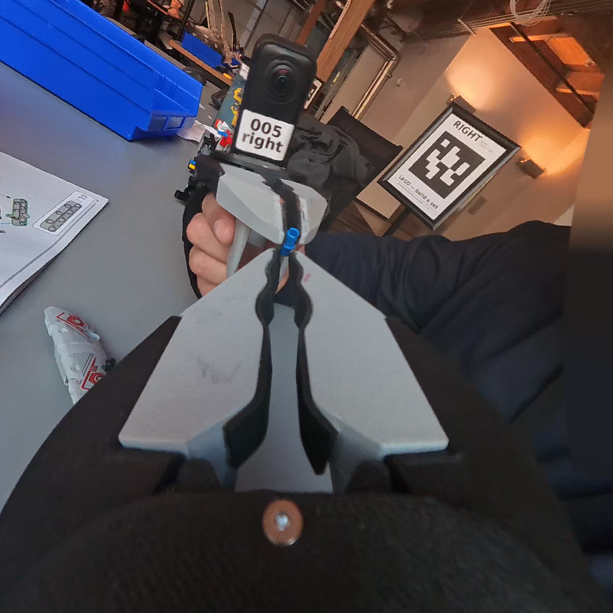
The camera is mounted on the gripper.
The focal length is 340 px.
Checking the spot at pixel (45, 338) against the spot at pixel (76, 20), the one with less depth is the spot at pixel (45, 338).
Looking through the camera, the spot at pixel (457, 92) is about 189.4 in away.
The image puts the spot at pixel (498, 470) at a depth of 2.5 in.
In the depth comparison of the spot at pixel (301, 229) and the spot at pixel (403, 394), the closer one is the spot at pixel (403, 394).
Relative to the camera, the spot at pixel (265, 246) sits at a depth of 9.3 in.
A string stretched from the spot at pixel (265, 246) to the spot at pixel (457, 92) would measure 232.9 in.
